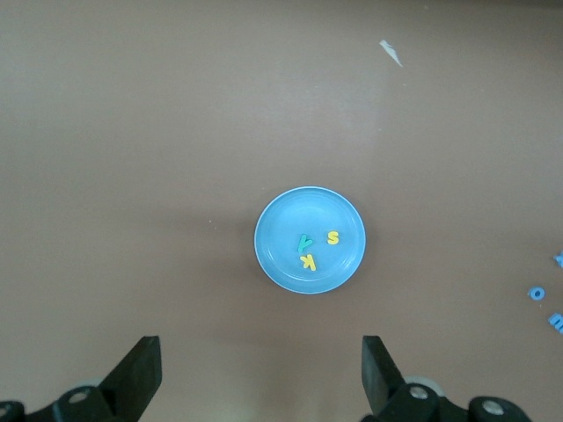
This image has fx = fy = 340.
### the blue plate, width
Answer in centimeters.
It's about 19.7 cm across.

